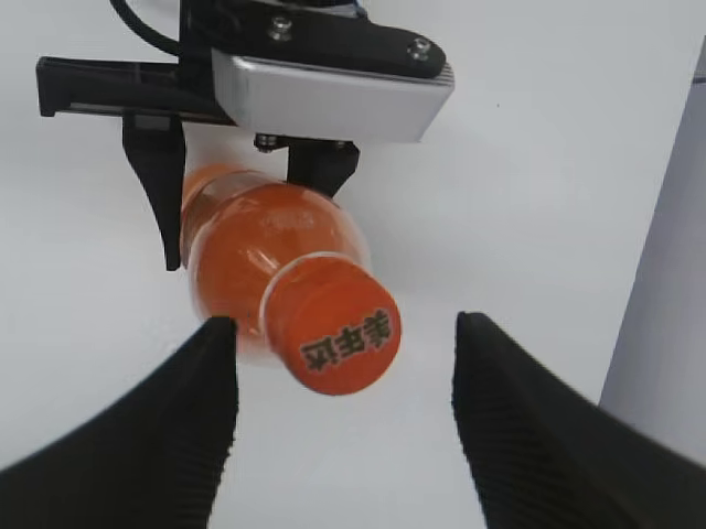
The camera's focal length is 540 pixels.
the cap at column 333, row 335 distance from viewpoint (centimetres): 12.0
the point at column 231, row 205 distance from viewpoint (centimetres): 16.7
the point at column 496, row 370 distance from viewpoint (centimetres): 9.3
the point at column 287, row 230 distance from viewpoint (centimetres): 15.4
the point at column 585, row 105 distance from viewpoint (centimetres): 42.0
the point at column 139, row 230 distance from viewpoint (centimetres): 32.6
